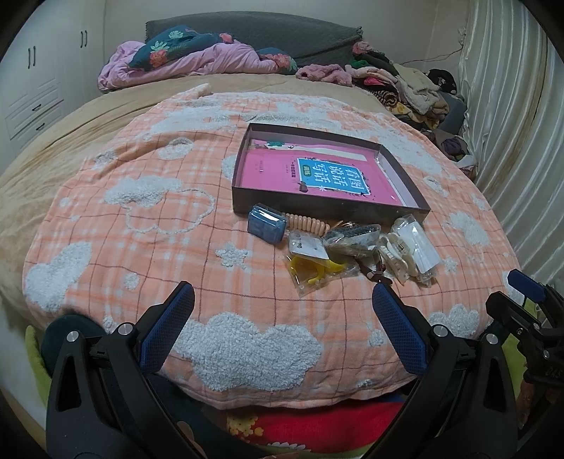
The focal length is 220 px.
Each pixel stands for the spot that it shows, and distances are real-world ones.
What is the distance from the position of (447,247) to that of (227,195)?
366 millimetres

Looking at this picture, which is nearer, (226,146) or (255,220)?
(255,220)

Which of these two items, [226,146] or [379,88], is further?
[379,88]

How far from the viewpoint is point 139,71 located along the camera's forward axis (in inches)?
37.63

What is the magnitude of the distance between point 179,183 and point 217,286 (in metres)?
0.182

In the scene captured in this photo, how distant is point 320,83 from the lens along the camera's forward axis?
122.2cm

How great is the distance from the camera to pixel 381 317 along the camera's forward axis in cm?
9.6

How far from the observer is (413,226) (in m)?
0.259

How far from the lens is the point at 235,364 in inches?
7.00

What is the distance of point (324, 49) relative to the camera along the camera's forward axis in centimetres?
154.1

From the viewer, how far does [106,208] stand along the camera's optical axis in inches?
9.64

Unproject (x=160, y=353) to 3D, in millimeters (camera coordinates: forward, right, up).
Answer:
(65, -48, -51)

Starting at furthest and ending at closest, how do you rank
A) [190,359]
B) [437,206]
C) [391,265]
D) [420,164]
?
1. [420,164]
2. [437,206]
3. [391,265]
4. [190,359]

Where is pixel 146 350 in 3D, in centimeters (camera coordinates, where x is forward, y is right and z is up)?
(5.6, -4.8, -4.5)

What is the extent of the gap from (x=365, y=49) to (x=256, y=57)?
3.580ft

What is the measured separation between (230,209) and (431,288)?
0.298 metres

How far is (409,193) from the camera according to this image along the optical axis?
1.132 ft

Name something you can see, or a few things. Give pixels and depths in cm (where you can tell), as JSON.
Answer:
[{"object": "blanket", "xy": [141, 226], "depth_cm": 24.2}, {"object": "curtain", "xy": [511, 124]}, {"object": "shallow dark box", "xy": [243, 208], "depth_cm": 27.3}, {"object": "blue pouch", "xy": [265, 223], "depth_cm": 24.1}, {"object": "beige spiral band", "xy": [306, 223]}, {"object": "clear packet", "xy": [420, 247]}]
